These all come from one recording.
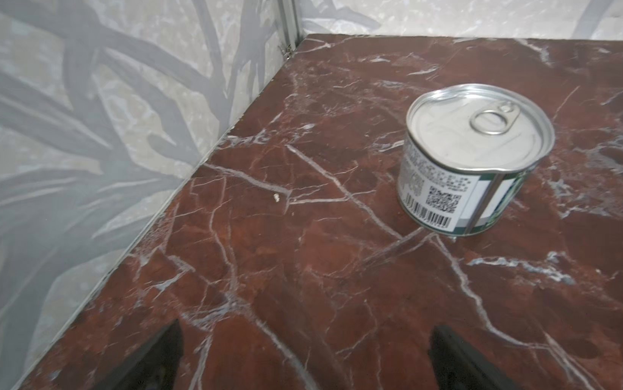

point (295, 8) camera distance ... 41.3 cm.
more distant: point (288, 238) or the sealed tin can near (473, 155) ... Point (288, 238).
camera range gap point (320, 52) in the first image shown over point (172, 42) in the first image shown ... 9.3 cm.
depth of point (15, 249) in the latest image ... 19.7 cm.
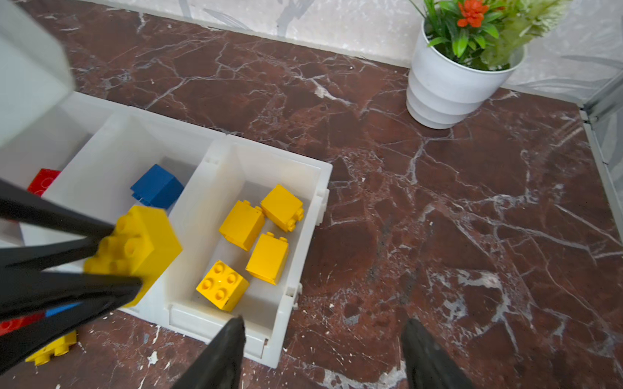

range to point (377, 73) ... 44.1 cm.
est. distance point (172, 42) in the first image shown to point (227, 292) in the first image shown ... 25.6 cm.
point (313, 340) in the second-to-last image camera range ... 15.6 cm.
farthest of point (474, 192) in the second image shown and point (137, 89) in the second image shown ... Point (137, 89) in the second image shown.
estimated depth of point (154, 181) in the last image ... 30.1 cm.
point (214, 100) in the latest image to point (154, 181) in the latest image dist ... 16.7 cm.
